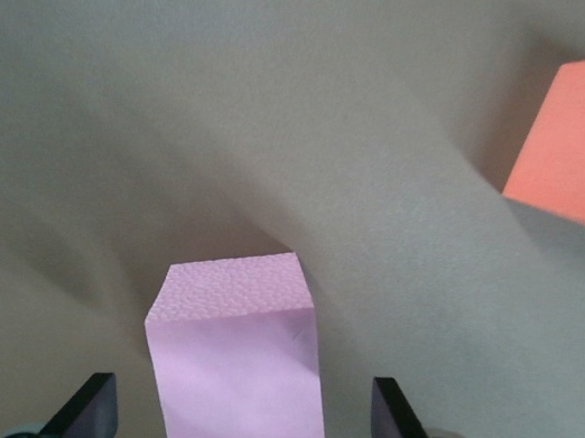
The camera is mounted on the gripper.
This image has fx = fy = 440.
Query: Need the closer of the point at (319, 145) and the point at (184, 417) to the camera. Answer in a sentence.
Result: That's the point at (184, 417).
Query: What depth would a depth sensor at the camera report for the point at (381, 169) in inches? No need to be exact. Answer in a sentence.
Result: The point at (381, 169) sits about 8 inches away.
Query: what is distance between the point at (27, 346) and the point at (583, 101)
Report lengths in inches. No need to be exact. Tell me briefly.
Result: Looks like 11 inches.
Query: Calculate the distance from the point at (253, 299) to the point at (184, 417). Report lengths in inches. No need to be exact. Tell me briefly.
Result: Around 2 inches, point to point.
Query: depth of the point at (583, 101)
Report lengths in inches. No need to be exact. Tell me briefly.
Result: Somewhere near 7 inches.
Query: I'd like to know which is nearer the camera: the point at (253, 299) or the point at (27, 346). Answer in a sentence.
Result: The point at (253, 299) is in front.
Query: How far off is the point at (241, 422) from whoever took this picture in inches? No need to be exact. Tell me briefly.
Result: 6 inches, roughly.
Query: Let me check the distance from the point at (381, 169) to the point at (241, 422). Report lengths in inches. No need to be exact. Answer in a sentence.
Result: It's about 5 inches.
